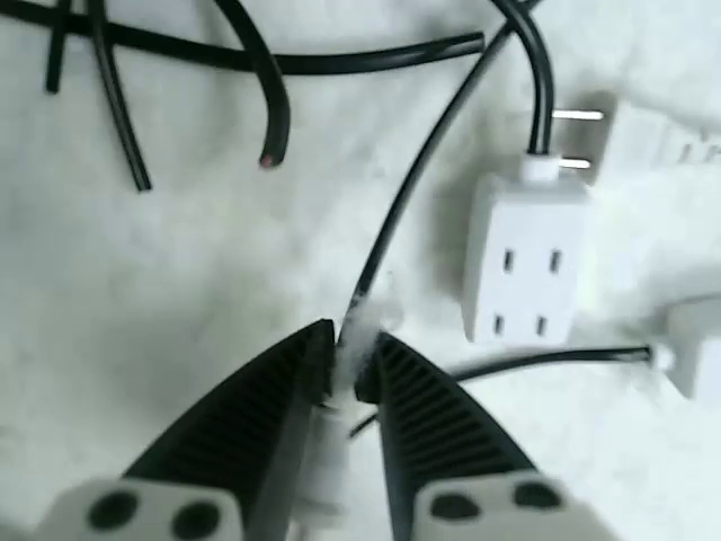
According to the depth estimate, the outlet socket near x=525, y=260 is one hundred thirty millimetres from the camera.
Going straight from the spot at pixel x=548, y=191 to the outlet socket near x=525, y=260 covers nineteen millimetres.
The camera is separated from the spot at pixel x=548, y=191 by one hundred twenty-two millimetres.
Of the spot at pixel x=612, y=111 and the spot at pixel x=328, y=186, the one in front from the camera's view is the spot at pixel x=612, y=111.
